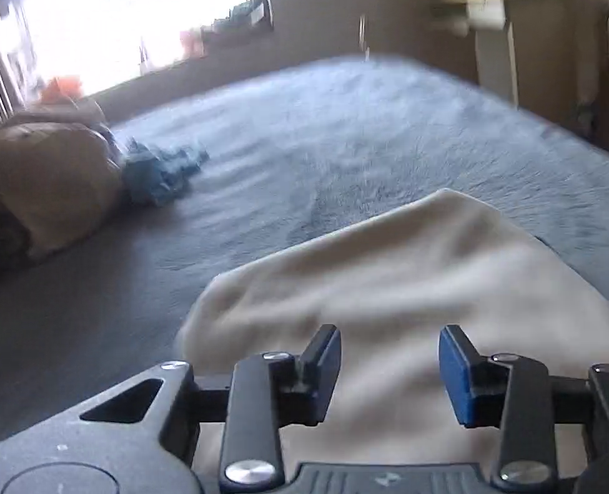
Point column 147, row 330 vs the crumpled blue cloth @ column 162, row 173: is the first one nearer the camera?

Yes

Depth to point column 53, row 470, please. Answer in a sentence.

Point column 53, row 470 sits 55 mm from the camera.

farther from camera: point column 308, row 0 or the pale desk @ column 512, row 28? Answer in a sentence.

Of point column 308, row 0 and the pale desk @ column 512, row 28, the more remote from the camera is point column 308, row 0.

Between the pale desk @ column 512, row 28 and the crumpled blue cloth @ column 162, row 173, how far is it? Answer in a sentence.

distance from the crumpled blue cloth @ column 162, row 173 to the pale desk @ column 512, row 28 is roughly 1328 mm

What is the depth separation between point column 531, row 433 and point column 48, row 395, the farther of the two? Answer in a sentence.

Relative to point column 531, row 433, point column 48, row 395 is further back by 307 mm.

